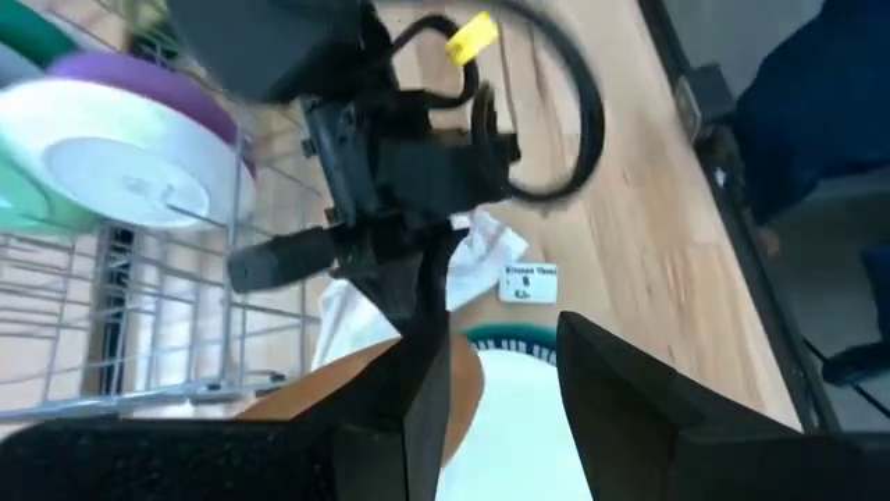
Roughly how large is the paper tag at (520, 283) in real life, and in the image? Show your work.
Physical size ≈ 5.1 cm
Edges: (499, 283), (558, 283)
Apparent size = 558 - 499 = 59 px
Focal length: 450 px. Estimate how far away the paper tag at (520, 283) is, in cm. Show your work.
Distance = focal length × physical size / apparent size = 450 × 5.1 / 59 = 38.9 cm
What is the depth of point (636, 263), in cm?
36.6
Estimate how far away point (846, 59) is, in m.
0.473
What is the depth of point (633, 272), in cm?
36.6
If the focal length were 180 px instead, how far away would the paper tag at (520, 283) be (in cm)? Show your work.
Distance = focal length × physical size / apparent size = 180 × 5.1 / 59 = 15.6 cm
